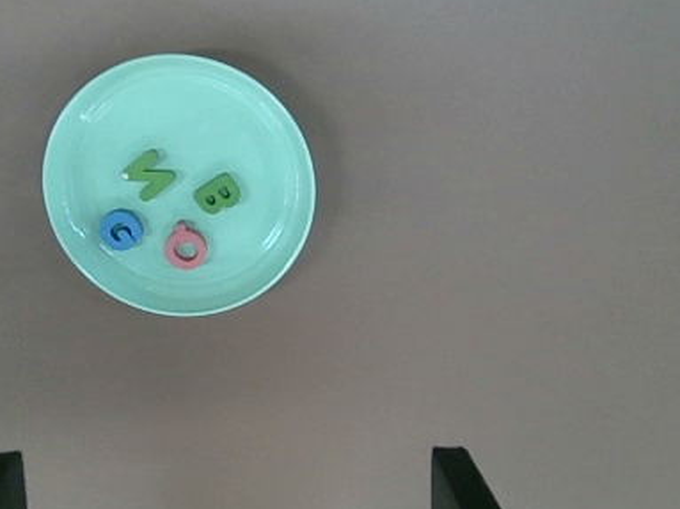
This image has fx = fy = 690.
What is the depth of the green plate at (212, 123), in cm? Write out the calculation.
Real size ≈ 19.7 cm
Opposite edges: (43, 185), (315, 185)
Size in pixels = 315 - 43 = 272 px
Distance from the camera = focal length × real size / size in pixels = 690 × 19.7 / 272 = 50.0 cm
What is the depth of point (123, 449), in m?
0.602
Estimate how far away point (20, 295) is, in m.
0.560
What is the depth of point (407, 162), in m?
0.509
